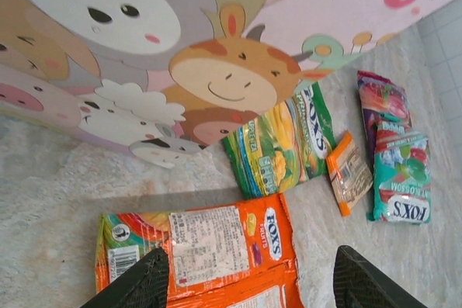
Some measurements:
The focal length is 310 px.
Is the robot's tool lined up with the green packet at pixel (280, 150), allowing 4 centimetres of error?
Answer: No.
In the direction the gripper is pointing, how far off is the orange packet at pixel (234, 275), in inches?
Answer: 3.4 inches.
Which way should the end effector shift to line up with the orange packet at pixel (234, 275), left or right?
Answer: Left.
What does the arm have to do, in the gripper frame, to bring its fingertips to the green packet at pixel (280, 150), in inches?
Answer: Right by 1.1 inches, down by 2.0 inches, forward by 7.3 inches.
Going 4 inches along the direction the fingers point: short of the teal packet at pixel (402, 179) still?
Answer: Yes.
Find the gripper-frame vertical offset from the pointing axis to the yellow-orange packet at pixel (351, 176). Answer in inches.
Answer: Down by 4.5 inches.
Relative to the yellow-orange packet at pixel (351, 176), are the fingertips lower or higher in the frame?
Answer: Lower.
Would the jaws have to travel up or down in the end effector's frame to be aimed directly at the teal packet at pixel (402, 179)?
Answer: Down.
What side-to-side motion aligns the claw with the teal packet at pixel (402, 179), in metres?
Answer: Right by 0.205 metres.
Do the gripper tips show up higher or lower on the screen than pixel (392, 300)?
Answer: Higher.
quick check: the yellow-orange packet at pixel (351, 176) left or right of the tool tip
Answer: Right.
